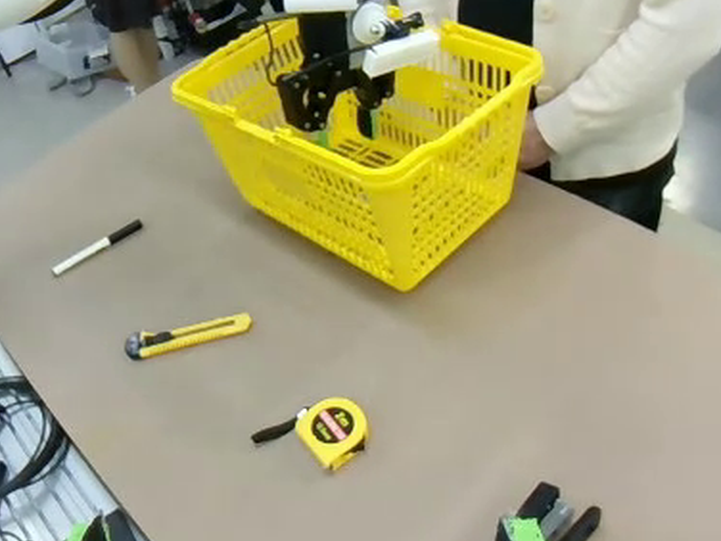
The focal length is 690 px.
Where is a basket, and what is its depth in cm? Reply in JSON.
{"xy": [411, 187], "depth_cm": 58.9}
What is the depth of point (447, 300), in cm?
70.5
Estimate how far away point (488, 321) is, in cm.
67.3
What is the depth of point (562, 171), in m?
0.85
